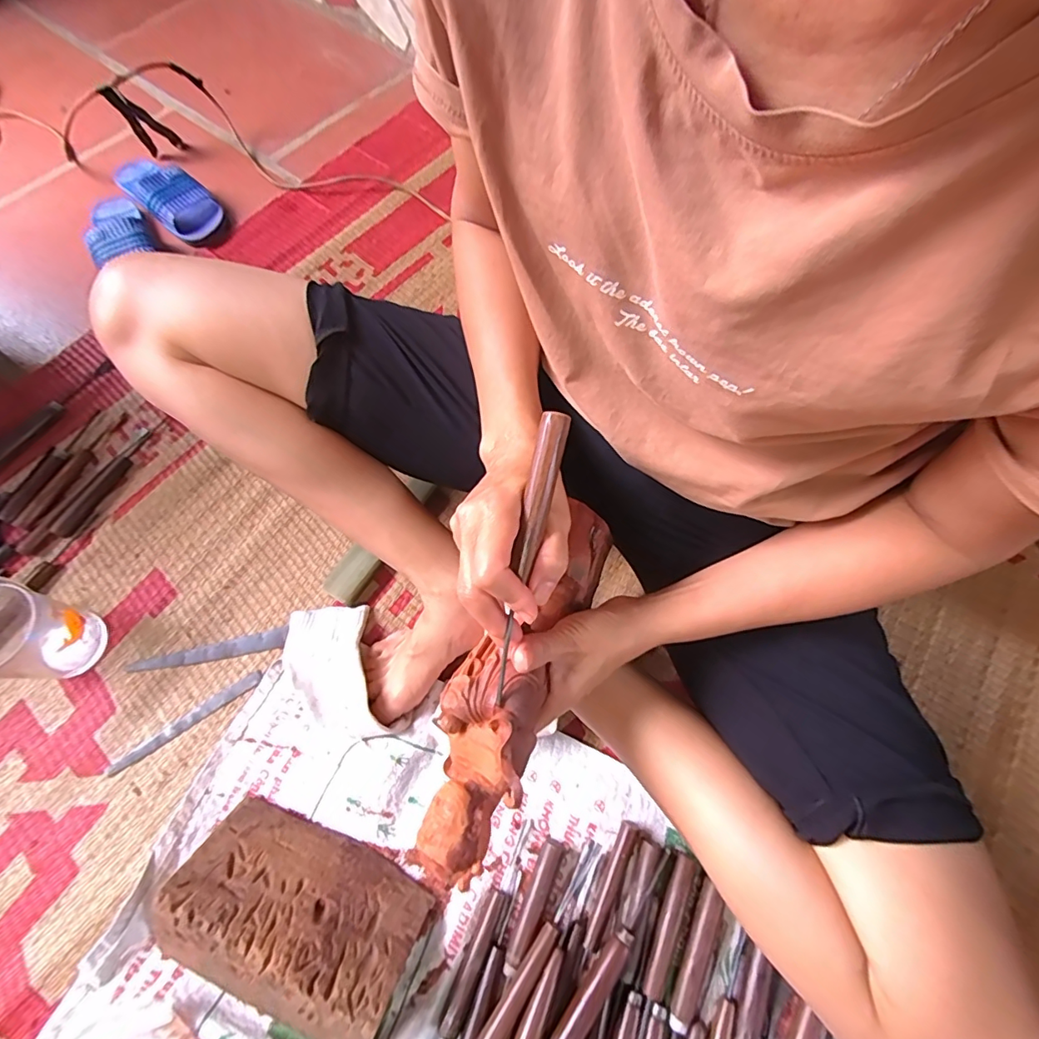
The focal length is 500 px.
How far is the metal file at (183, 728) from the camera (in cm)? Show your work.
Edges: (105, 774), (262, 673)
Actual size parallel to the image plane ≈ 19.7 cm
Size in pixels = √((262 − 105)² + (774 − 673)²) = 187 px
Distance from the camera = focal length × actual size ÷ size in pixels = 500 × 19.7 ÷ 187 = 52.7 cm
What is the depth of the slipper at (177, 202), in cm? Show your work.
Edges: (131, 162), (216, 234)
Actual size parallel to the image plane ≈ 18.0 cm
Size in pixels = √((216 − 131)² + (234 − 162)²) = 111 px
Distance from the camera = focal length × actual size ÷ size in pixels = 500 × 18.0 ÷ 111 = 81.1 cm
